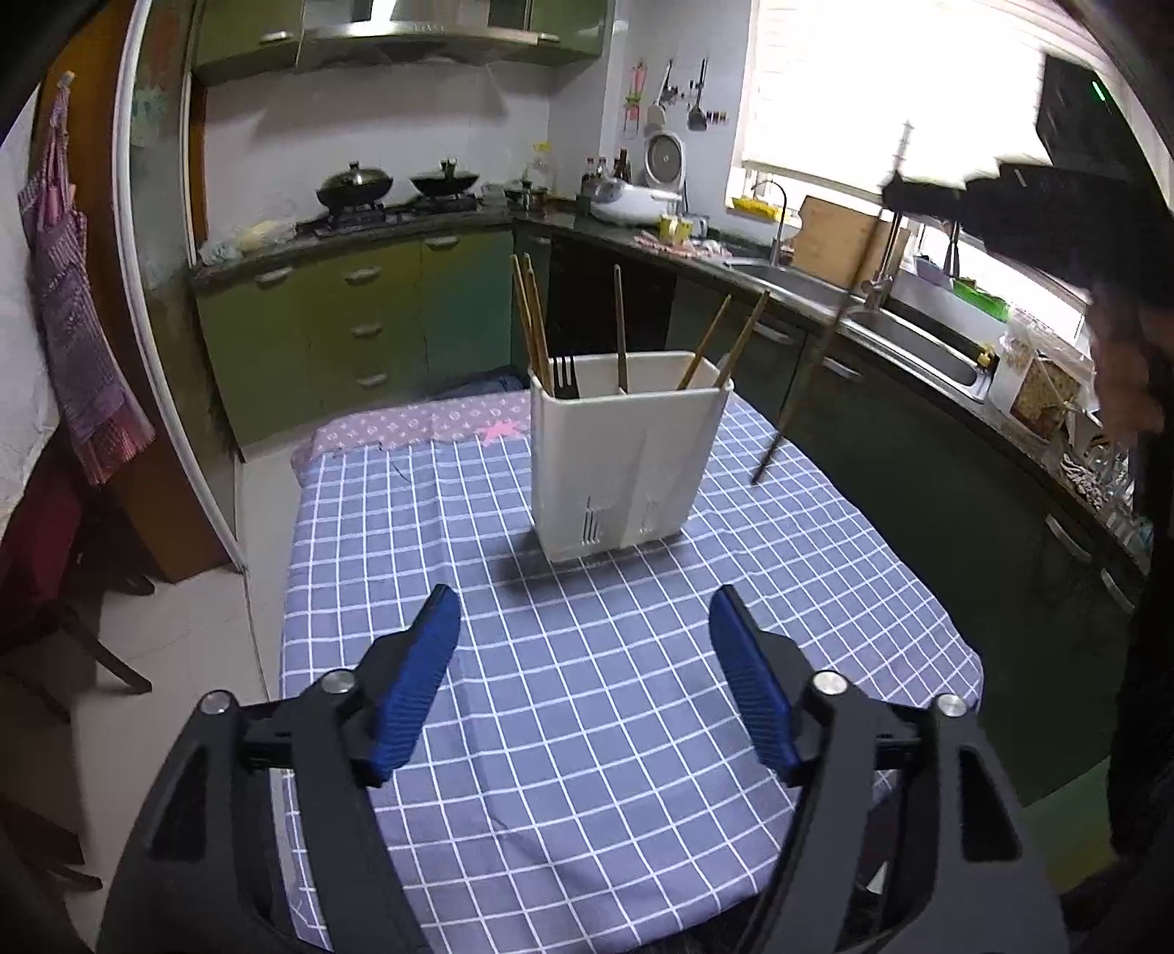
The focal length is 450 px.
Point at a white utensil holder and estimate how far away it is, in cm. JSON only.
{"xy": [617, 465], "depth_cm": 32.7}
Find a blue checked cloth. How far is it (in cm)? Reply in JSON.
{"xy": [585, 796], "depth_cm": 23.3}
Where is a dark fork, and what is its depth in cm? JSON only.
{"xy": [564, 365], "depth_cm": 32.5}
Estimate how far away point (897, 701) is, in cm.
28.0
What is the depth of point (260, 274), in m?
1.14
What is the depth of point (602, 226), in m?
1.45
